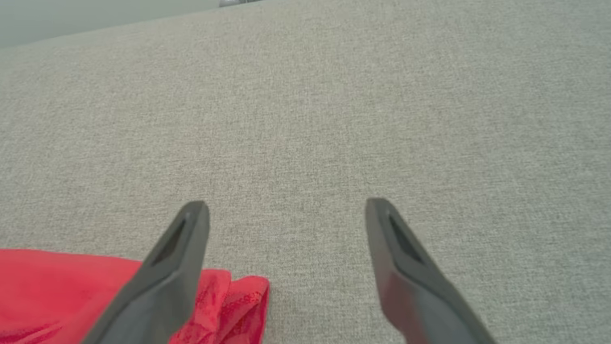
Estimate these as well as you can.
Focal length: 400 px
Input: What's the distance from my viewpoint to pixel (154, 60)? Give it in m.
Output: Approx. 0.363 m.
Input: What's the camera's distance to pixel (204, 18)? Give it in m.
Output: Approx. 0.423 m.
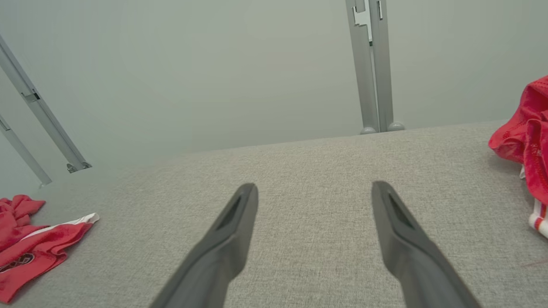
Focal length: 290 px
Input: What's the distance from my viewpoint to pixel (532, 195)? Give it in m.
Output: Approx. 0.210 m.
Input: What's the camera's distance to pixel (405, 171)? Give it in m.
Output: Approx. 0.282 m.
